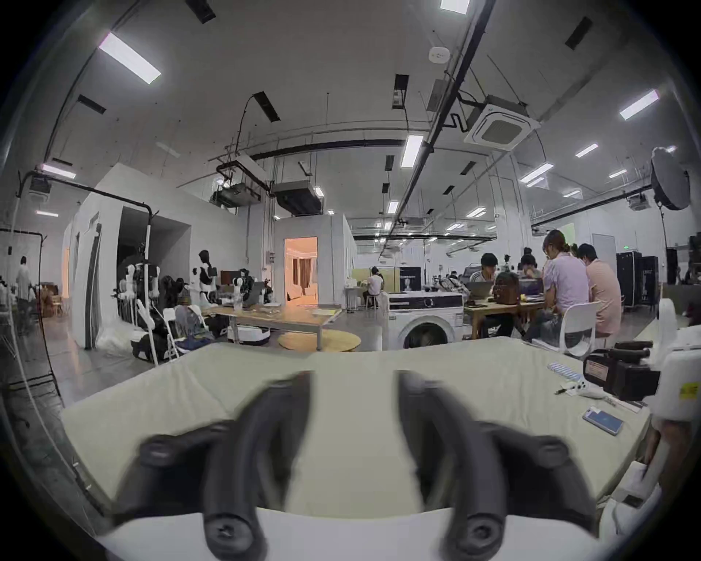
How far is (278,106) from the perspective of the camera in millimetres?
3704

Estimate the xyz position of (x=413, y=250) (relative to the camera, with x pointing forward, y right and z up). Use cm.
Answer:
(825.0, 255.9, 126.9)

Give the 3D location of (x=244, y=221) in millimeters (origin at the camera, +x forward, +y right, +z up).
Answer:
(5687, -3269, 1820)

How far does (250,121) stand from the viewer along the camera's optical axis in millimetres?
4016

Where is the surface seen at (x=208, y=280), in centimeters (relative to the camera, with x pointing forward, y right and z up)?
(308.0, -246.8, 1.6)

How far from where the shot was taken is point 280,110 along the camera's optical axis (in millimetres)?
3844

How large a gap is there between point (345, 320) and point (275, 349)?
3793 millimetres

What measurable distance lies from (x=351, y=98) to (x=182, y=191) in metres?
4.408

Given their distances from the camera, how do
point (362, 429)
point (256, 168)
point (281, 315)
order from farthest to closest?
point (256, 168) > point (281, 315) > point (362, 429)

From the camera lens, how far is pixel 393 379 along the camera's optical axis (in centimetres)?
75.4

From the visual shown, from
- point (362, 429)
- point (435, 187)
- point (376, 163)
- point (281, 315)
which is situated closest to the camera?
point (362, 429)

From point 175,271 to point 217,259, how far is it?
114.9 cm

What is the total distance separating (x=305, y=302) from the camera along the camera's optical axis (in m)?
6.730

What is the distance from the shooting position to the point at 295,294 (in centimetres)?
669.6

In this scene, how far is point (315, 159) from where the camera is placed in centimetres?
617.3

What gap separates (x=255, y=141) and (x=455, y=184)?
7.919 meters

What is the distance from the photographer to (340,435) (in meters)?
0.434

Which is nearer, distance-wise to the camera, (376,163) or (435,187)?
(376,163)

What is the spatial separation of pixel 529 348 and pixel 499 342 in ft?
0.675

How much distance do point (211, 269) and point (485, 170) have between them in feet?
24.786

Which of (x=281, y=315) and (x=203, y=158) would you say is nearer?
(x=281, y=315)

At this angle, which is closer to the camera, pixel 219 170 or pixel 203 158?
pixel 219 170

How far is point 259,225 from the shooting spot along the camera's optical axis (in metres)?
5.782
